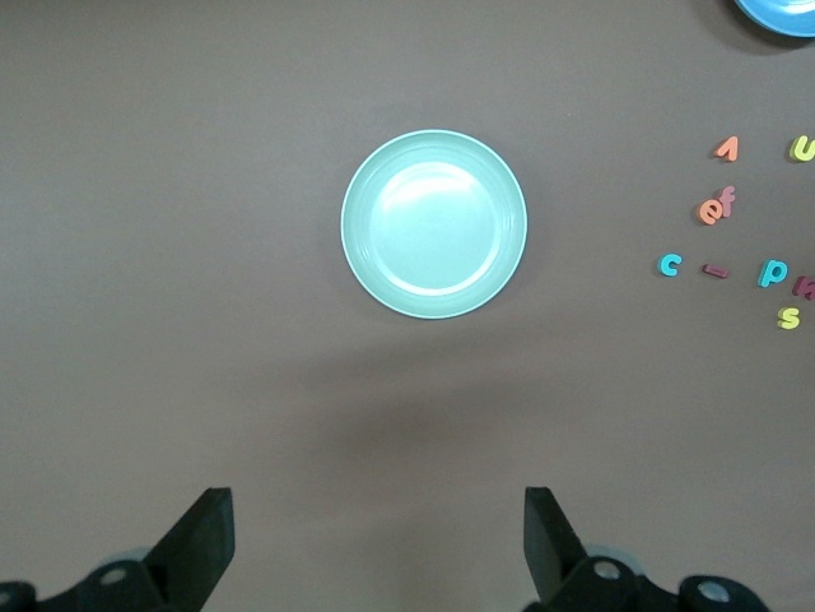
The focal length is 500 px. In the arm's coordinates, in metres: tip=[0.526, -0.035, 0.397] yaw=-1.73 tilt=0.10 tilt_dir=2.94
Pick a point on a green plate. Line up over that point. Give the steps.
Green plate: at (434, 209)
Where the gripper would land: (403, 304)
Error right in the image ~ 0.036 m
Error up in the image ~ 0.101 m
Image right, in the arm's axes = (cos(yaw), sin(yaw)) = (cos(-1.73), sin(-1.73)) = (-0.159, -0.987)
Image up, in the arm's axes = (-sin(yaw), cos(yaw)) = (0.987, -0.159)
Move = error right * image right + error up * image up = 0.036 * (-0.159, -0.987) + 0.101 * (0.987, -0.159) = (0.094, -0.052) m
Target = tip + move = (0.526, -0.035) + (0.094, -0.052) = (0.620, -0.087) m
Distance to move = sqrt(0.094**2 + (-0.052)**2) = 0.107 m
Already lined up (within 0.02 m)? 0.107 >= 0.02, so no
